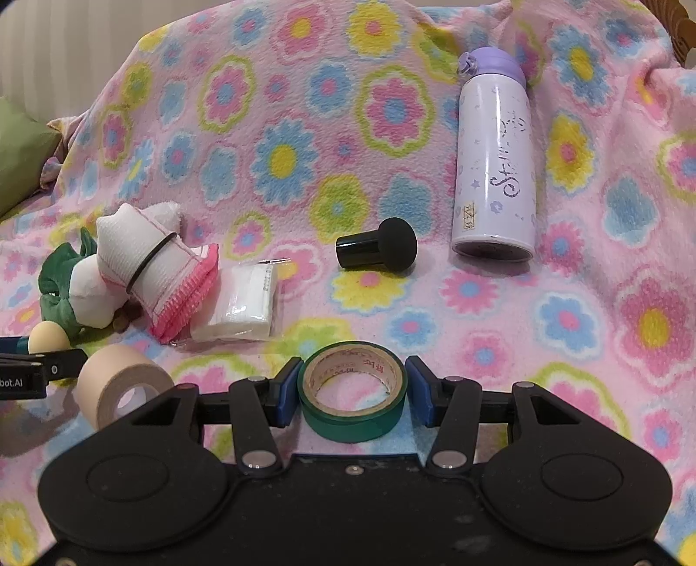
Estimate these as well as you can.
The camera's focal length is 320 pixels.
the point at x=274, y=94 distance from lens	25.1 cm
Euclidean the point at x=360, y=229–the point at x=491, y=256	10.7 cm
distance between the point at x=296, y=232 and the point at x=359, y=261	7.3 cm
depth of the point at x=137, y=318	20.4 cm
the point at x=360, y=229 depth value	26.3 cm
